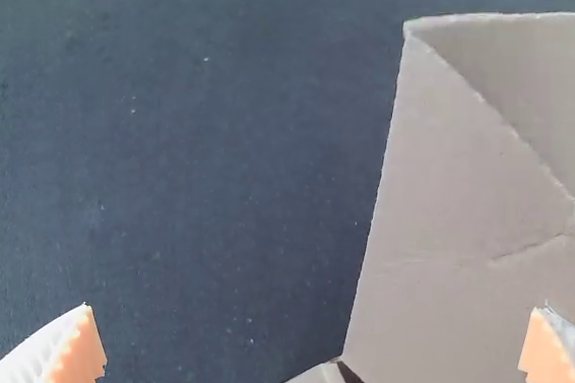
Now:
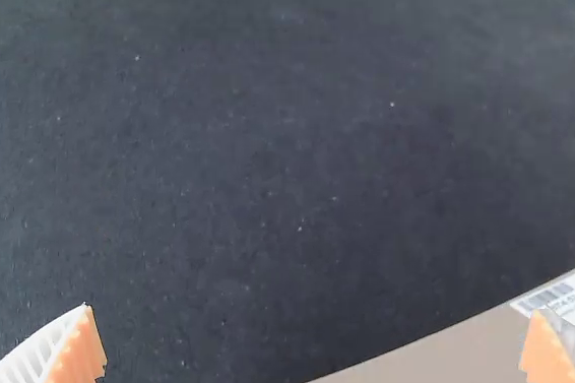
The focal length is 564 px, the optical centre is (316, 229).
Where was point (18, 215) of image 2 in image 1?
[95, 200]
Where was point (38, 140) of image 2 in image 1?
[112, 131]
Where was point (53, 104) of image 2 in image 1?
[126, 99]
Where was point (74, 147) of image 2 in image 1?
[149, 140]
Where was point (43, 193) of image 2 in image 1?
[119, 180]
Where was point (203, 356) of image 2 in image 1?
[271, 332]
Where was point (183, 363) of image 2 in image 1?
[252, 338]
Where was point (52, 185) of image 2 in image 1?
[128, 173]
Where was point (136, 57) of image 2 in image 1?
[204, 62]
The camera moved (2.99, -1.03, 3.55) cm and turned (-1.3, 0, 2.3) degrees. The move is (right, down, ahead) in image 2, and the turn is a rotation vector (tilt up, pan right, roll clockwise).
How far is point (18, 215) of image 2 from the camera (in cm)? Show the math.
Match in image 1: (95, 200)
Lens distortion: too large to triangulate
Depth: about 24.4 cm
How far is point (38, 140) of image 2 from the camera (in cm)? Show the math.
Match in image 1: (112, 131)
Lens distortion: too large to triangulate
Depth: about 26.4 cm
